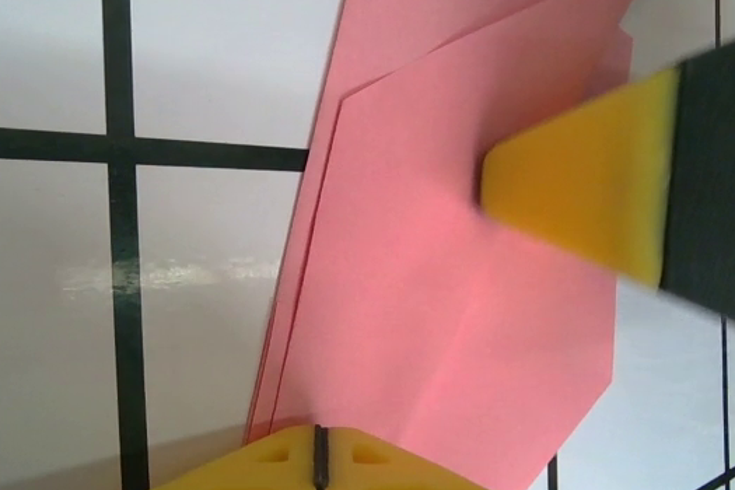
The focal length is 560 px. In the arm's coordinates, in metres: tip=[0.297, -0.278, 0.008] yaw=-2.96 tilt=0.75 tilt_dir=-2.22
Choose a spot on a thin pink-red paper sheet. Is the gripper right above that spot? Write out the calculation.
Thin pink-red paper sheet: pixel (434, 331)
Spot straight below the gripper: (311, 450)
Error right in the image ≈ 0.030 m
Error up in the image ≈ 0.019 m
Image right, in the arm's axes = (cos(yaw), sin(yaw)) = (cos(-2.96), sin(-2.96)) = (-0.984, -0.181)
Image up, in the arm's axes = (-sin(yaw), cos(yaw)) = (0.181, -0.984)
Move = error right · image right + error up · image up = 0.030 · (-0.984, -0.181) + 0.019 · (0.181, -0.984) = (-0.026, -0.024) m
Goal = tip + move = (0.297, -0.278) + (-0.026, -0.024) = (0.271, -0.302) m
Length of the move = √((-0.026)² + (-0.024)²) = 0.035 m
Lined up (within 0.02 m)? 0.035 ≥ 0.02, so no
